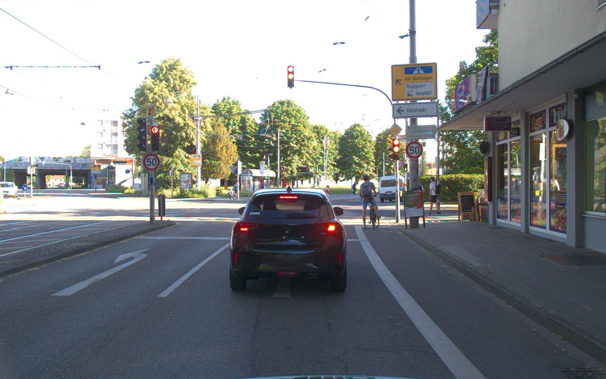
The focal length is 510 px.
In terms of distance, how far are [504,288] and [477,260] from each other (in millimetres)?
2276

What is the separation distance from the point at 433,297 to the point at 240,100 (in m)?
72.8

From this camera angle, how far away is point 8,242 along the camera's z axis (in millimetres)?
13134

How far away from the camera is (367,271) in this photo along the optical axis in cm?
906

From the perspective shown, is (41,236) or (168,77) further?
(168,77)

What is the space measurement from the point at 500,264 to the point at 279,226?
165 inches

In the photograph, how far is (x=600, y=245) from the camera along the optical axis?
33.0ft

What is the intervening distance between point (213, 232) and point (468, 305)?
10.5 m

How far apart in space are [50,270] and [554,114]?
36.8 feet

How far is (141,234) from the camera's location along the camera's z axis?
48.2 feet

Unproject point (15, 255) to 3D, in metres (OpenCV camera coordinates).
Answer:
(-6.08, 1.35, 10.58)

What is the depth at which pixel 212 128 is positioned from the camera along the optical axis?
64.1 meters

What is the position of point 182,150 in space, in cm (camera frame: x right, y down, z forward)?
(-1478, -398, 5987)

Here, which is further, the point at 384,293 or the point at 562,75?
the point at 562,75

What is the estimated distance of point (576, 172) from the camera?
1073 cm

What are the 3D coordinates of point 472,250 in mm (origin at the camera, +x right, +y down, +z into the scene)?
(3466, 1275, 10703)

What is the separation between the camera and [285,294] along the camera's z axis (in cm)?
680

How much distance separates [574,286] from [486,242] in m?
4.98

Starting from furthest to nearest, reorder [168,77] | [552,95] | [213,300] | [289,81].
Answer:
1. [168,77]
2. [289,81]
3. [552,95]
4. [213,300]

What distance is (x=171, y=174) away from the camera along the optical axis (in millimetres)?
59316

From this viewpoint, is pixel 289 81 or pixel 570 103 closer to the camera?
pixel 570 103

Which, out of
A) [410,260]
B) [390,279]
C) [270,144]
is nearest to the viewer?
[390,279]

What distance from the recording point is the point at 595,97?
1020 centimetres
